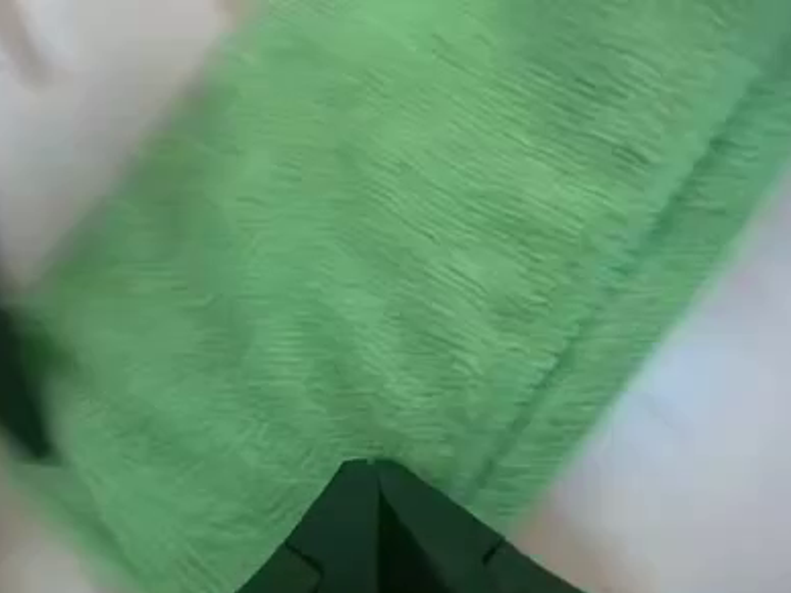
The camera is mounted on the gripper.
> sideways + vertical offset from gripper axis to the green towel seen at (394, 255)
0.6cm right / 3.3cm up
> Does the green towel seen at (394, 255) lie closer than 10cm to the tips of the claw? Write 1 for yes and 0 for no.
1
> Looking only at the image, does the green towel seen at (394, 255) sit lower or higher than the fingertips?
higher
